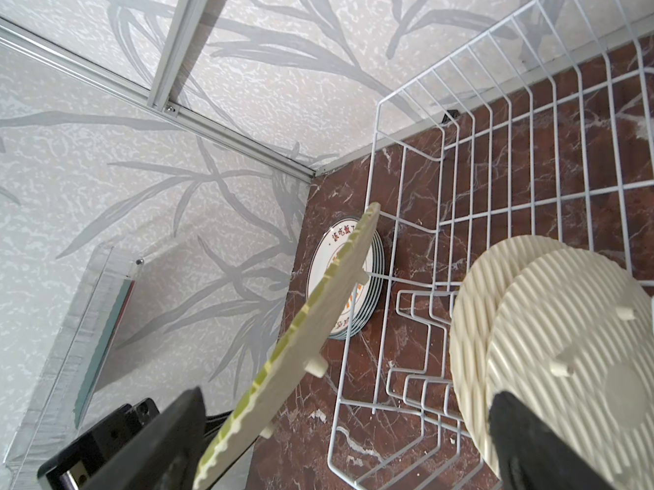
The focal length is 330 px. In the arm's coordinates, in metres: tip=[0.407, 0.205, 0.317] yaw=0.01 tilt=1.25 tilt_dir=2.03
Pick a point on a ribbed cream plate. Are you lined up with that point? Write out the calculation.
Ribbed cream plate: pixel (579, 357)
Spot straight below the gripper: (622, 427)
Gap right in the image ≈ -0.002 m
Gap up in the image ≈ 0.035 m
Image right, in the arm's axes = (cos(yaw), sin(yaw)) = (cos(0.01), sin(0.01)) = (1.000, 0.010)
Image up, in the arm's axes = (-sin(yaw), cos(yaw)) = (-0.010, 1.000)
Move = gap right × image right + gap up × image up = -0.002 × (1.000, 0.010) + 0.035 × (-0.010, 1.000) = (-0.002, 0.035) m
Goal = tip + move = (0.407, 0.205) + (-0.002, 0.035) = (0.405, 0.240) m
Length of the move = √((-0.002)² + 0.035²) = 0.035 m
Lined up (within 0.02 m)? 0.035 ≥ 0.02, so no
